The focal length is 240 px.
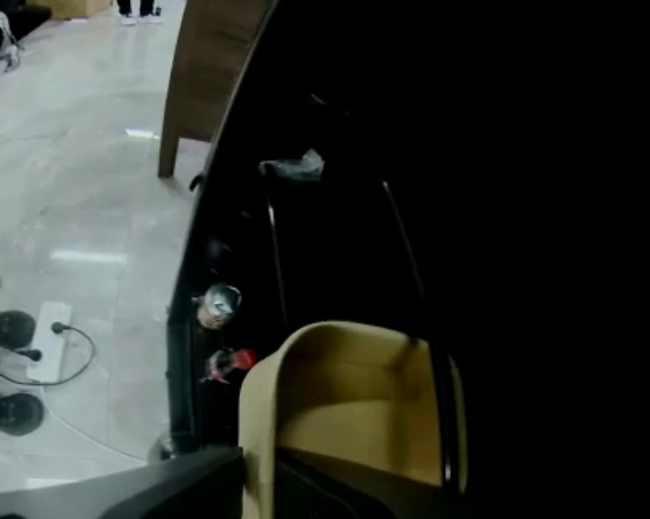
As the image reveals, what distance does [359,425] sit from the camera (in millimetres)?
124

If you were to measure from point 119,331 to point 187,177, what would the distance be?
0.664m

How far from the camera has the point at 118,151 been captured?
753 millimetres

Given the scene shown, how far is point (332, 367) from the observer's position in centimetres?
13.0

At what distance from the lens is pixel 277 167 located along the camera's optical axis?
219mm

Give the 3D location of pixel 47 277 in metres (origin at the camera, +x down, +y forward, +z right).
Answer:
(-0.009, 0.417, -0.775)

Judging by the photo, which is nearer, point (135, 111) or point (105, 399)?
point (105, 399)

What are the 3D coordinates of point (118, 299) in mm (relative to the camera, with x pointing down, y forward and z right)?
(86, 529, -585)

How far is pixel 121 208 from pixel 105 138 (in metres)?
0.404

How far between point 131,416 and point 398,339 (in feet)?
2.302

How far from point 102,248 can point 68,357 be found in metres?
0.357

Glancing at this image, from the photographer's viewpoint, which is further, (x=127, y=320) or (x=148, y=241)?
(x=148, y=241)

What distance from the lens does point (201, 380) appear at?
37.6 centimetres

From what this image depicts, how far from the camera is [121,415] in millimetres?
393

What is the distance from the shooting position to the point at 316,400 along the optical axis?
4.77 inches

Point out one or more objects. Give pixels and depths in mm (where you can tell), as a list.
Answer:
- mini fridge [544,148]
- container [361,389]: 133 mm

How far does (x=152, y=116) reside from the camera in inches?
37.07

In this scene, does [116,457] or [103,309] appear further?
[103,309]
